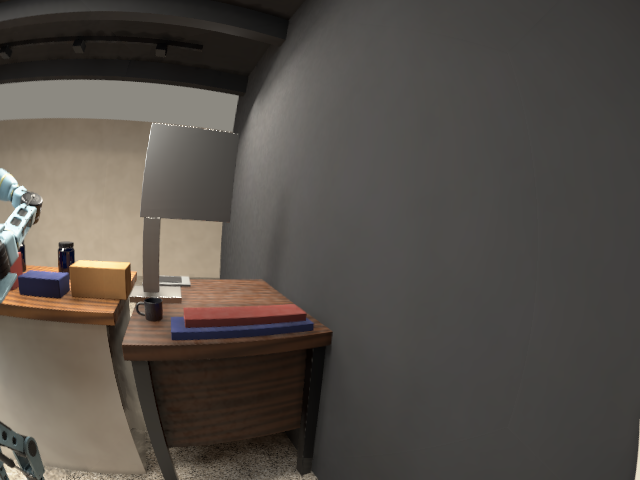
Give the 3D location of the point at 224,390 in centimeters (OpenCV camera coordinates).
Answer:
(-36.8, 58.0, 91.8)

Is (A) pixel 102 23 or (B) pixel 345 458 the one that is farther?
(A) pixel 102 23

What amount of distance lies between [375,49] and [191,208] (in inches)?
41.00

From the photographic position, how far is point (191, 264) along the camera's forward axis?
200.06 inches

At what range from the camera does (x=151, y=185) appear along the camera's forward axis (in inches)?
42.55

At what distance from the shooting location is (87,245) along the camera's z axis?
13.044ft

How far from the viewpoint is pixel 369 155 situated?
900 mm

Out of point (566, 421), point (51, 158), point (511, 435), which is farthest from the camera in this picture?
point (51, 158)

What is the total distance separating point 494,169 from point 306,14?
1760 mm

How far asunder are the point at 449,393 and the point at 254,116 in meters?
2.486

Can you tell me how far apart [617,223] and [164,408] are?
4.557ft

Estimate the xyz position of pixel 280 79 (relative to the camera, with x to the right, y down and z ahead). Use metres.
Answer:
(-0.288, -1.169, 1.775)

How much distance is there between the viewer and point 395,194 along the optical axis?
0.791m

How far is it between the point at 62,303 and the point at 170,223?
14.918 ft

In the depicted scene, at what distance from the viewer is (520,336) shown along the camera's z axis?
1.436 feet

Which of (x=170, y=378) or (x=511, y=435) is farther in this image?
(x=170, y=378)

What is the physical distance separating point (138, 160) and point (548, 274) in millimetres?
5744

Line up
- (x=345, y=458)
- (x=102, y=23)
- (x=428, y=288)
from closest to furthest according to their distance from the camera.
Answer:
(x=428, y=288), (x=345, y=458), (x=102, y=23)

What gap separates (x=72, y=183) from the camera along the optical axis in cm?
369.0

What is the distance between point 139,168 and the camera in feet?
14.327

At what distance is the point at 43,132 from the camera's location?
316.6 centimetres

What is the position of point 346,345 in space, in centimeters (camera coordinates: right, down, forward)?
(9.7, 38.7, 96.4)

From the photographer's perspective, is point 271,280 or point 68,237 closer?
point 271,280
